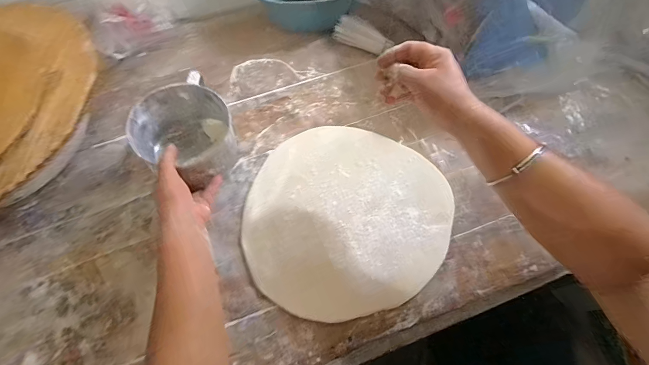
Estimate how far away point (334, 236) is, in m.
0.529
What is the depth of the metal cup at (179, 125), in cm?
52.5
